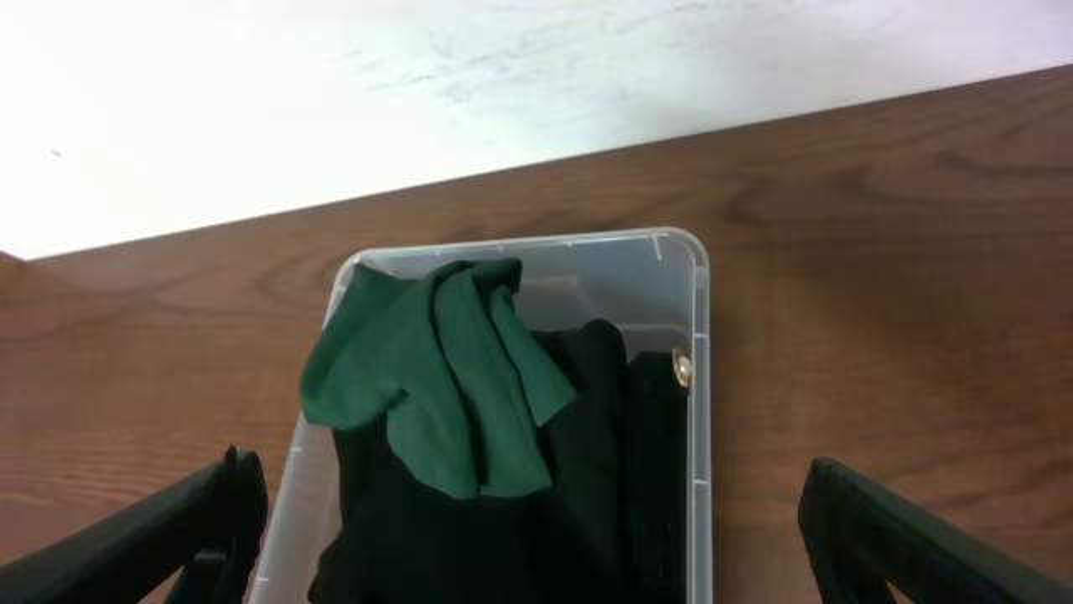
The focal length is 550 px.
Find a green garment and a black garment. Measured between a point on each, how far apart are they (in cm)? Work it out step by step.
Green garment: at (426, 358), depth ≈ 32.7 cm
Black garment: at (426, 547), depth ≈ 32.0 cm
Gap in the image plane ≈ 11.1 cm
Depth gap = 32.7 - 32.0 = 0.7 cm
Total distance = √(gap in the image plane² + depth gap²) = √(11.1² + 0.7²) = 11.1 cm
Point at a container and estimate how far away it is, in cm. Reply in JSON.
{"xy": [624, 277], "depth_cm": 39.5}
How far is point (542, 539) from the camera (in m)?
0.31
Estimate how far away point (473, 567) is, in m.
0.31
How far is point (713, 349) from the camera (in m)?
0.44
